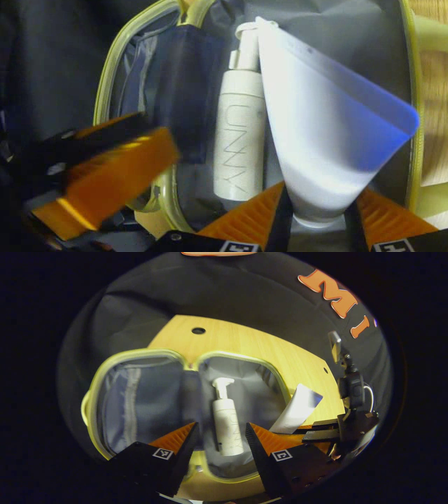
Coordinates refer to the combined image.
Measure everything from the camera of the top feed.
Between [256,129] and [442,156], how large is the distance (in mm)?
157

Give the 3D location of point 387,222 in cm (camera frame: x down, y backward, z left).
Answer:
(5.6, -7.9, -6.7)

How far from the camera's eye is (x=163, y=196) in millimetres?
226

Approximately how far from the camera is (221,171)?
20.0 cm

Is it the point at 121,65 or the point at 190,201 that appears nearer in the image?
the point at 190,201

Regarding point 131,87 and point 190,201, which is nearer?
point 190,201

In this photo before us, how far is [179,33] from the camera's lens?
0.706 feet

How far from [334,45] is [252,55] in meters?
0.075

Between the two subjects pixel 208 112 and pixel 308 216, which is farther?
pixel 208 112

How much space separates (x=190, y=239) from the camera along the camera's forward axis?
86 mm

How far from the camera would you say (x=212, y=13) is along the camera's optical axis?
217 mm

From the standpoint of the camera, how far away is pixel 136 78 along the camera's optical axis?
334 millimetres

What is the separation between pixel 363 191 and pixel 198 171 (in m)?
0.165

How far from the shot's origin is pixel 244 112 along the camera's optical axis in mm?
192

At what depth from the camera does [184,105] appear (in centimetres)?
21.7

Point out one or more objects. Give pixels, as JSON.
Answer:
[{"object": "white tube", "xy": [326, 119]}]

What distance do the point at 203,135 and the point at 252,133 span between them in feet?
0.196

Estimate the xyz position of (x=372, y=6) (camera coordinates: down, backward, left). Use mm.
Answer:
(-117, -144, -123)
